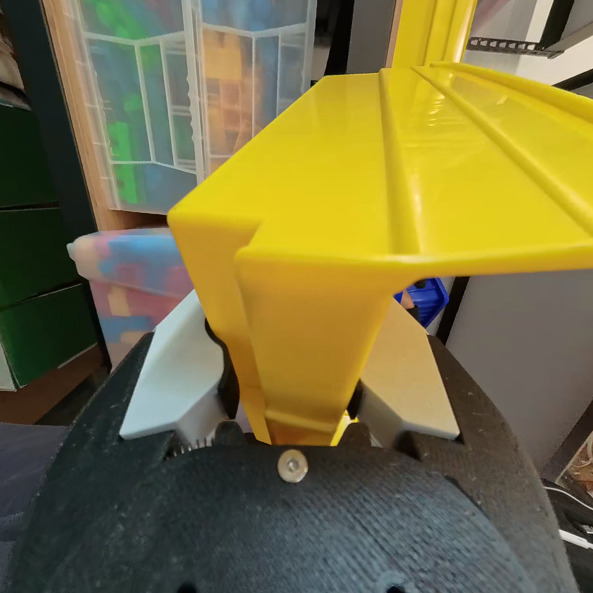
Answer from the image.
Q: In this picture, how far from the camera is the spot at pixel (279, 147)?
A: 88 mm
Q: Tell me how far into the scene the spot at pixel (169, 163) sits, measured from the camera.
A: 425 mm
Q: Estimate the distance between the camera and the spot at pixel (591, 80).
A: 663 mm
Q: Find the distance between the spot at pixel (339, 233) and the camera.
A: 51 mm
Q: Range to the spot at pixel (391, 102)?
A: 121 mm
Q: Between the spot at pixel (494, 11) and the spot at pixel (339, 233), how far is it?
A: 1061 mm
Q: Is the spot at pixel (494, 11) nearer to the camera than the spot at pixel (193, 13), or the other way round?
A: The spot at pixel (193, 13)
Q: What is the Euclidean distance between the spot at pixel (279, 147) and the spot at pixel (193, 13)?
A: 451 mm
